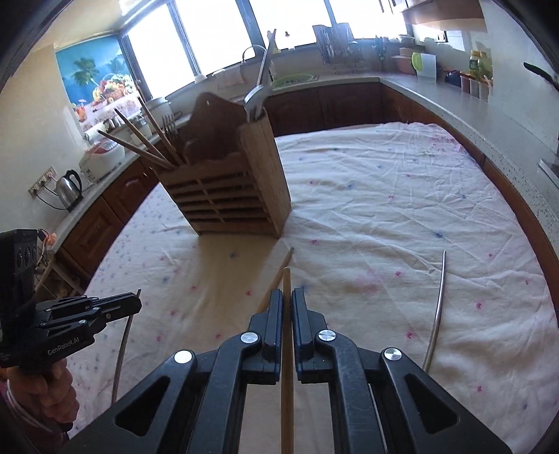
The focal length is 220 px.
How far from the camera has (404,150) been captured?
333 mm

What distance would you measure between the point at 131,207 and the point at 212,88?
4.145 feet

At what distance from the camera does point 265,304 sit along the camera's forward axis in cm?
20.7

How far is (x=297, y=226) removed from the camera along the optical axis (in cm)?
27.0

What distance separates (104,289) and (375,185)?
499mm

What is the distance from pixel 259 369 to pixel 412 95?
81.6 cm

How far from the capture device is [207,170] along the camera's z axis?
0.698ft

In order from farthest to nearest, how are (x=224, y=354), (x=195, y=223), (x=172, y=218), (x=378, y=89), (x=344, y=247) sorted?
(x=378, y=89) → (x=172, y=218) → (x=195, y=223) → (x=344, y=247) → (x=224, y=354)

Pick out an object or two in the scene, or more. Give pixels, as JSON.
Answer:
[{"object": "wooden chopstick", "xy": [287, 367]}]

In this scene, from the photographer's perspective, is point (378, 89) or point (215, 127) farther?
point (378, 89)

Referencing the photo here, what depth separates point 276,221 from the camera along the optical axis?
0.837 ft

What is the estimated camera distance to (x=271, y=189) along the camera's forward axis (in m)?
0.24

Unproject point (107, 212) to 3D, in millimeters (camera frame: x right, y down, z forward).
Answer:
(-949, -146, 857)

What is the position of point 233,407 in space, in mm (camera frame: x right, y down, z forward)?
(-14, 48, 46)

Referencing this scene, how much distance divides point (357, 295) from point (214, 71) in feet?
7.22

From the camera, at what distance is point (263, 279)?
0.23 meters

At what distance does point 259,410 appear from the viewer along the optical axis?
13.5 centimetres

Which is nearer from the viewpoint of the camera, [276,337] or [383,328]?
[276,337]
